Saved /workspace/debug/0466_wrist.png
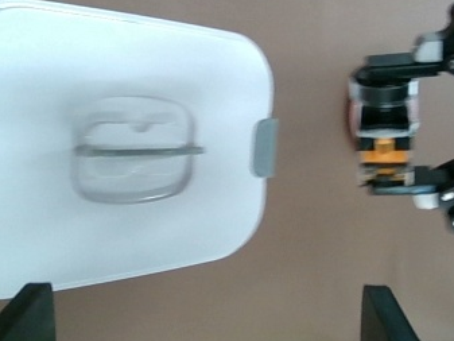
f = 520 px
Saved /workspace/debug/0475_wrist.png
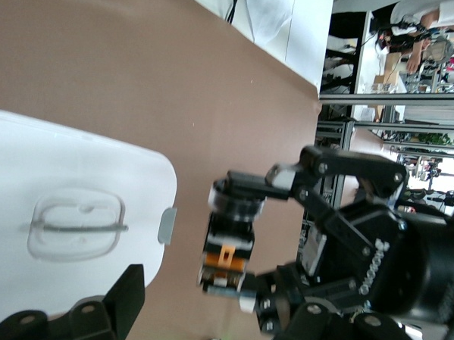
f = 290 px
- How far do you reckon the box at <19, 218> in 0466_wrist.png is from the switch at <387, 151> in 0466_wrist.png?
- ~28.5 cm
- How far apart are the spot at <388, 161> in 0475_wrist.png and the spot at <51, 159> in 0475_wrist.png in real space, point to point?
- ~35.2 cm
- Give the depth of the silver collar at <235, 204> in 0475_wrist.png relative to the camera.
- ~18.5 cm
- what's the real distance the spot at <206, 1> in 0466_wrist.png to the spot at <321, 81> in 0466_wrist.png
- ~25.8 cm
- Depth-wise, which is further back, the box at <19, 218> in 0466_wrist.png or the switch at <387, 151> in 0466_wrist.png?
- The box
